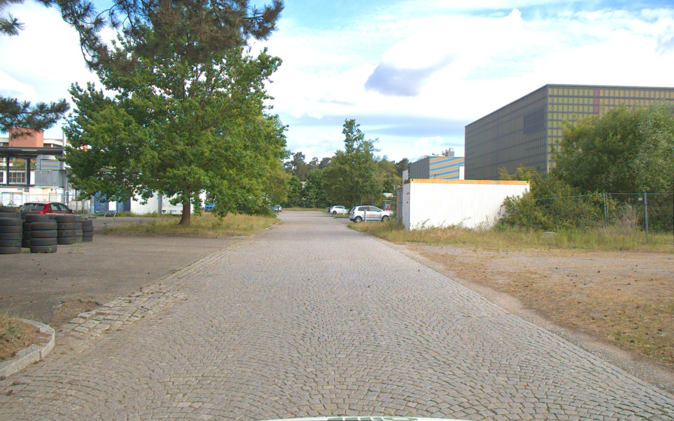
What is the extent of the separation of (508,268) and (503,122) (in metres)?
40.9

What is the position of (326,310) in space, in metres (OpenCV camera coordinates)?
(-0.24, 1.47, 8.46)

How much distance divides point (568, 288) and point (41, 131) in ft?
33.8

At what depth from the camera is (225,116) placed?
31.6m

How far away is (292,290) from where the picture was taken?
10382 millimetres

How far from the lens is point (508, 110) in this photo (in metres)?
51.6

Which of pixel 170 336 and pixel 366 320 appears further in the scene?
pixel 366 320

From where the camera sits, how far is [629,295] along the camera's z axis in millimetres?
10177

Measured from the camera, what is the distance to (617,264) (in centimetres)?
1520

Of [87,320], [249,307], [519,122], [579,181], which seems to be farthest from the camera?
[519,122]

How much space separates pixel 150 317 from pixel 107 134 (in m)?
18.6

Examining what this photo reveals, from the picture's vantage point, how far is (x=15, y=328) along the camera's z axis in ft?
20.2

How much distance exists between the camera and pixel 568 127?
35.6 meters

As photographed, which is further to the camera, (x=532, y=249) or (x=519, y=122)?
(x=519, y=122)

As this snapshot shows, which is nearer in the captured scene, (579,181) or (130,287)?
(130,287)

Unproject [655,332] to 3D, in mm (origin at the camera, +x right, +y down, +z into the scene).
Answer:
(3968, 1517, 7189)

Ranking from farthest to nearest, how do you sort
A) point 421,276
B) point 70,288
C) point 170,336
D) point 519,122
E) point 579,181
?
point 519,122 → point 579,181 → point 421,276 → point 70,288 → point 170,336

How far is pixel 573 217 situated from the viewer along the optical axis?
27.6 m

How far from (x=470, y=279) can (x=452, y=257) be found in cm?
561

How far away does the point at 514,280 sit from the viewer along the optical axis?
1207 centimetres

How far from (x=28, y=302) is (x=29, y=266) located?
217 inches

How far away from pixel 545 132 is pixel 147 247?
33.4 meters

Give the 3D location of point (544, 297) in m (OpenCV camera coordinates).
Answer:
(3.52, 1.50, 9.87)
